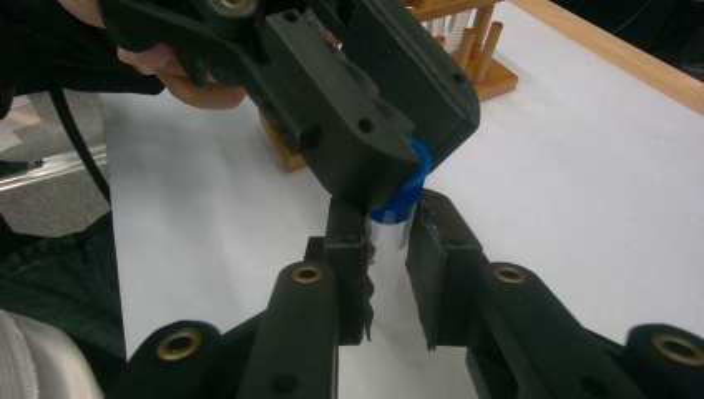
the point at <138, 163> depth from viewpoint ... 291 millimetres
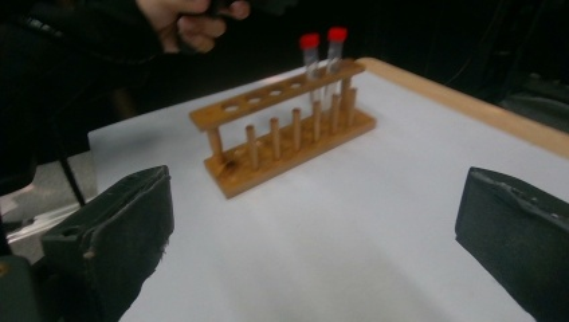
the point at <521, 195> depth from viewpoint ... 69 millimetres
